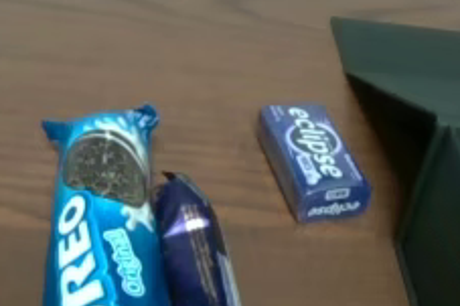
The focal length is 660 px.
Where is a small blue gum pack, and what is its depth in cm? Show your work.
Pixel: (319, 177)
Endpoints: (275, 176), (344, 146)
Size in the image = sqrt((344 - 275)^2 + (176 - 146)^2) = 75 px
Real size ≈ 4.1 cm
Depth = focal length * real size / size in the image = 660 * 4.1 / 75 = 36.1 cm
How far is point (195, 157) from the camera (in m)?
0.370
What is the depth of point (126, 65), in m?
0.429
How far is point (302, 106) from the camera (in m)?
0.388
